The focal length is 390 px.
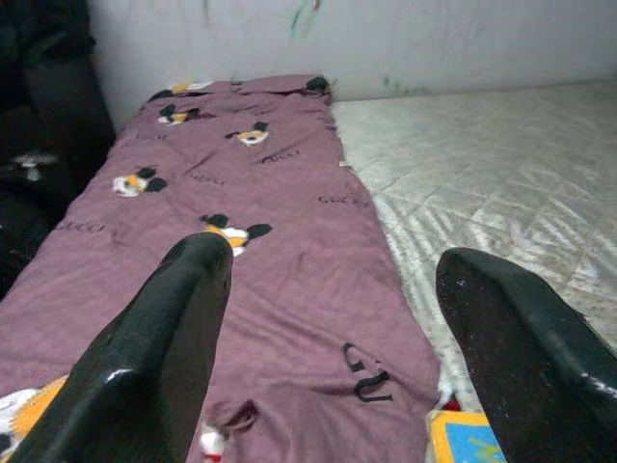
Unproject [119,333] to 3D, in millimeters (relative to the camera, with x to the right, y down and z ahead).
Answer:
(-30, 16, 62)

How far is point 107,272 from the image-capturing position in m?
0.636

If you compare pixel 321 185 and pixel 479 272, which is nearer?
pixel 479 272

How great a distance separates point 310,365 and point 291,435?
119 mm

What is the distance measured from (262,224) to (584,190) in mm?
673

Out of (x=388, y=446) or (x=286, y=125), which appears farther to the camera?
(x=286, y=125)

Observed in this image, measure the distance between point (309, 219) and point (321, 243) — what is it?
7.7cm

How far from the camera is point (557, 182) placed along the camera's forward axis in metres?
0.838

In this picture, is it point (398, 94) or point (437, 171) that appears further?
point (398, 94)

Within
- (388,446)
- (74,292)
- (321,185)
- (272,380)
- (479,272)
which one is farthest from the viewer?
(321,185)

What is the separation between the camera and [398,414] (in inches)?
16.26

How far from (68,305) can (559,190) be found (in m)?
0.936

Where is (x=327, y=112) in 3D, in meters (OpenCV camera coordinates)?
(0.055, -0.357, 1.183)

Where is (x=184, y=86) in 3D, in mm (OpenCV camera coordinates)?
(-412, -476, 1292)

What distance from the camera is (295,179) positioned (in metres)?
0.852

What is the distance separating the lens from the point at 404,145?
3.401ft

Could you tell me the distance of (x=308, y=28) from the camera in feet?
4.151

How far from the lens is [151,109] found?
1.218 m

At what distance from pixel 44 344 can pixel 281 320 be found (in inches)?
12.48

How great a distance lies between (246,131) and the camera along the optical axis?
1.077 metres

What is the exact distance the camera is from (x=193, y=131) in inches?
42.95

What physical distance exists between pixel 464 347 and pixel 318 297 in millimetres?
471

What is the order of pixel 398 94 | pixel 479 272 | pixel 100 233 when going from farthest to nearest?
pixel 398 94
pixel 100 233
pixel 479 272
